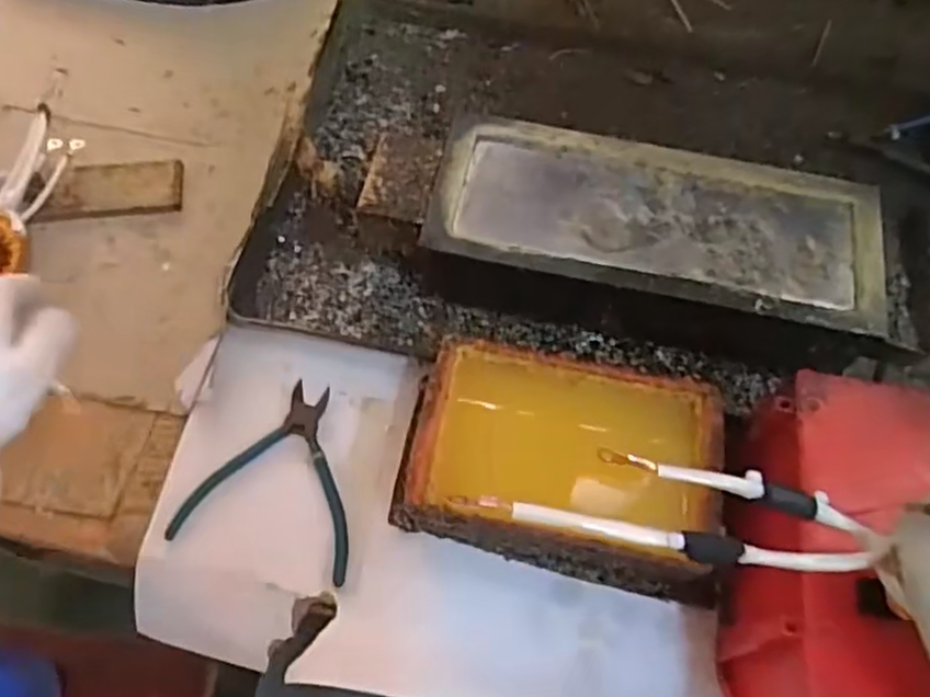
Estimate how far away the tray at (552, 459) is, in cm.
52.6
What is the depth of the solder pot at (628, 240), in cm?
60.8
